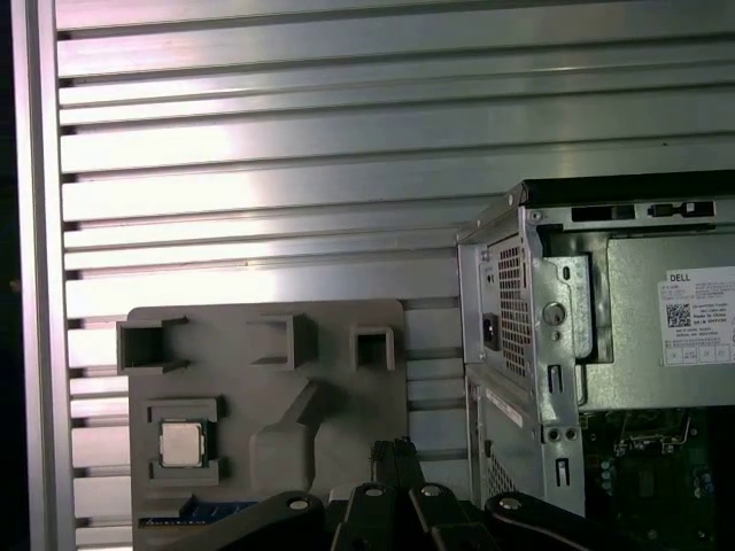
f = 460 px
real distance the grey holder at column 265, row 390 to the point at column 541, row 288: 0.240 m
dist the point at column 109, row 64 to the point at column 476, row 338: 0.373 m
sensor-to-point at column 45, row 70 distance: 0.375 m
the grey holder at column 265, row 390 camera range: 0.355 m
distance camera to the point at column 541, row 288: 0.188 m
